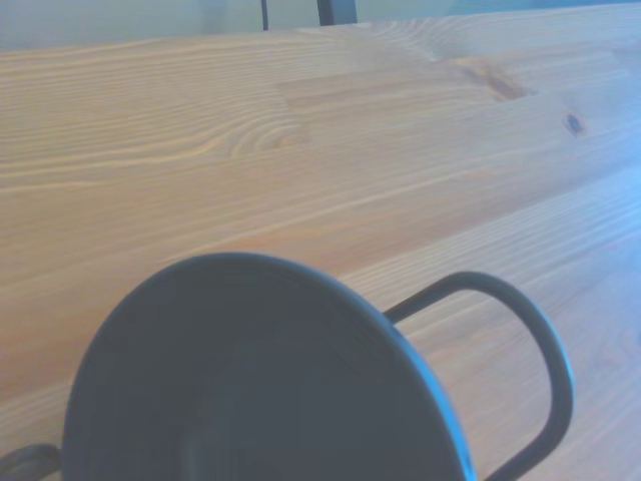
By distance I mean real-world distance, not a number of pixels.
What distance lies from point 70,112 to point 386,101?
0.19 m

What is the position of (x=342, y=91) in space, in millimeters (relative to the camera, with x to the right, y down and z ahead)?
(14, -94, 380)

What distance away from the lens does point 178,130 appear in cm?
31.7

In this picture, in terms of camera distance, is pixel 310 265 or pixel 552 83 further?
pixel 552 83

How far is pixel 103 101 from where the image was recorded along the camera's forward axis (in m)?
0.31

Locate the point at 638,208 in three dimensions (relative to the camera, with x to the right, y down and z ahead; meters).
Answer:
(0.218, -0.024, 0.424)

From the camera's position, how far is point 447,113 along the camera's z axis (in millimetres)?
406

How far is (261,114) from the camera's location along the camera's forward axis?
1.129ft

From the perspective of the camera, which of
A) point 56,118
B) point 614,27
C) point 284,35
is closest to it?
point 56,118

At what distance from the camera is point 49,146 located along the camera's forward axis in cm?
28.4

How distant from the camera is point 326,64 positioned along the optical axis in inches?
15.30

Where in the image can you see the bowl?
(250, 391)

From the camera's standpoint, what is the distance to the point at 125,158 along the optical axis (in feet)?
0.97

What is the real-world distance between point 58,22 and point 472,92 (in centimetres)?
42.9

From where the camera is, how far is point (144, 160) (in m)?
0.30

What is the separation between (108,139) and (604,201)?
0.31 m

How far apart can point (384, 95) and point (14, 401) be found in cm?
27.3

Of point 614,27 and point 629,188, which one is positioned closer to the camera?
point 629,188
